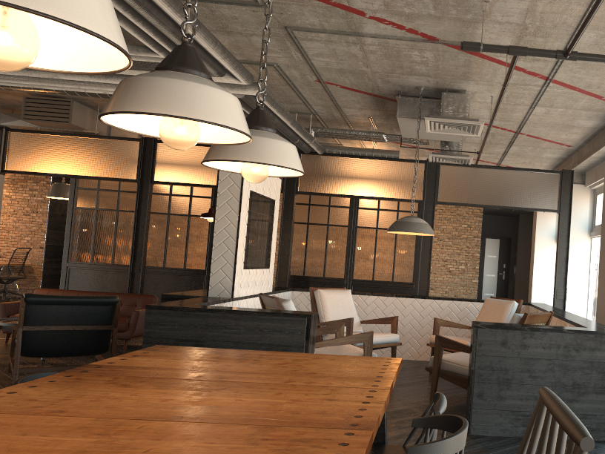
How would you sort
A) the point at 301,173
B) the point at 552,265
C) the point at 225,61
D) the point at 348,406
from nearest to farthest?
1. the point at 348,406
2. the point at 301,173
3. the point at 225,61
4. the point at 552,265

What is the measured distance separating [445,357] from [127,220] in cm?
672

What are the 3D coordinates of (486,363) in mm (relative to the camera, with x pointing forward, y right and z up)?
(4404, 1330, -1015)

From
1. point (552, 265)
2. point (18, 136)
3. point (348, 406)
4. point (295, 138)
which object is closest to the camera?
point (348, 406)

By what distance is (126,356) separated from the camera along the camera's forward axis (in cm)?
285

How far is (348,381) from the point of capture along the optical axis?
93.0 inches

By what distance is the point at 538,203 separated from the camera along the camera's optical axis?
27.5ft

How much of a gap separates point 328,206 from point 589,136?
4.24 m

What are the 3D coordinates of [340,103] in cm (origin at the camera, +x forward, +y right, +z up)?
(761, 46, 148)

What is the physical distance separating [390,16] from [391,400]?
327 centimetres

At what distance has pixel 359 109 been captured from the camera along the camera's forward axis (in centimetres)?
778

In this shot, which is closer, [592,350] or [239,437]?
[239,437]

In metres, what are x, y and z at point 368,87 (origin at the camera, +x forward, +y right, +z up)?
(6.76, 0.70, 1.50)

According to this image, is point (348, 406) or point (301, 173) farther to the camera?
point (301, 173)

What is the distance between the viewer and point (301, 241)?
10.1m

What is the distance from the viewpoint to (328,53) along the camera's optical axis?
5.82 metres

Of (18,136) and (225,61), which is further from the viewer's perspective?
(18,136)

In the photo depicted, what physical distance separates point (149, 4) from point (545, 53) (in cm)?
255

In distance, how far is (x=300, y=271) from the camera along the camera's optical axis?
398 inches

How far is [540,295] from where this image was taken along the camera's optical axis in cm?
1163

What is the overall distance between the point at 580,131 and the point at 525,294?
775cm

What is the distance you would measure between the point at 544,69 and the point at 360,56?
1.68 meters

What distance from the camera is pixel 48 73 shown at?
642cm
